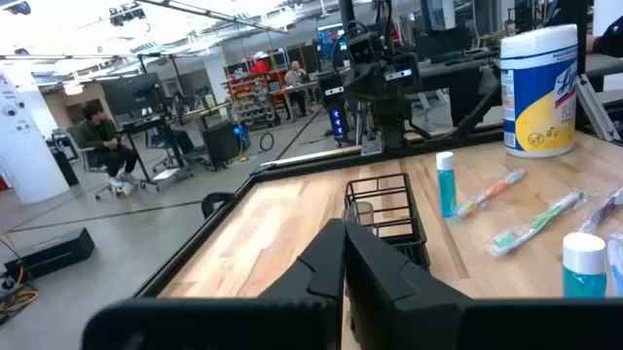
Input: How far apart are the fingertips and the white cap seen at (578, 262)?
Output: about 7.6 inches
